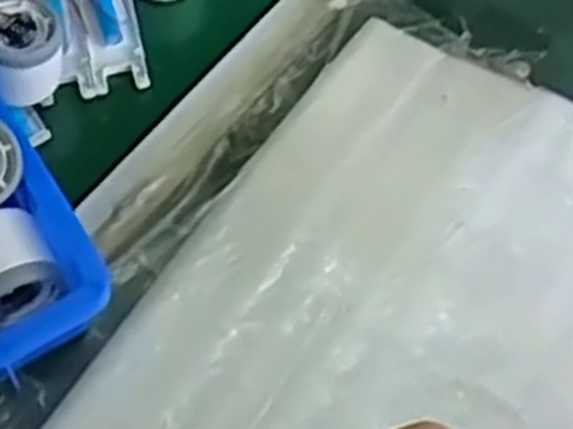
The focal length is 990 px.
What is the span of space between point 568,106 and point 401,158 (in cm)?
11.6

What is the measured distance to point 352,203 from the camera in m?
0.638

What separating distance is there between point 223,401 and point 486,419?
0.483 ft

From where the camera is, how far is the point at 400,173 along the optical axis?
25.70 inches

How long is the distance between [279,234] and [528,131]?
0.177m

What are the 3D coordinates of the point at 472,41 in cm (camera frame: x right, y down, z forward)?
(13.0, -12.4, 72.4)

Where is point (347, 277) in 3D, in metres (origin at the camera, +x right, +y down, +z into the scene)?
(0.035, 0.038, 0.609)

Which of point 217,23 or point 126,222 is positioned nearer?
point 126,222

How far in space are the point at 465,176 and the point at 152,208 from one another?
0.201 meters

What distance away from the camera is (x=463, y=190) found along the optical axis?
64.6 cm

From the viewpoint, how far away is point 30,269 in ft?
1.801

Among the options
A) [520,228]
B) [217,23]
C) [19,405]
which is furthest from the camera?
[217,23]

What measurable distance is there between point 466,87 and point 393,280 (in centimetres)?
15.8

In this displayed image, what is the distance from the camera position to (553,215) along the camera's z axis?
24.77 inches

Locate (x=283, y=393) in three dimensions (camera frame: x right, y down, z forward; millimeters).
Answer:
(-3, 103, 581)

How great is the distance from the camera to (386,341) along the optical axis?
1.942ft

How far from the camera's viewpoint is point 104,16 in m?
0.695

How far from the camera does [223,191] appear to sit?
25.16 inches

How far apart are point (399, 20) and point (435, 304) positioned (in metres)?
0.224

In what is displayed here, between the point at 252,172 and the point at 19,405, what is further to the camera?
the point at 252,172

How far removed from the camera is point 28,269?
549 millimetres

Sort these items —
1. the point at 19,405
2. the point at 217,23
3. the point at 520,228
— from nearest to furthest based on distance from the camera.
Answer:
the point at 19,405, the point at 520,228, the point at 217,23
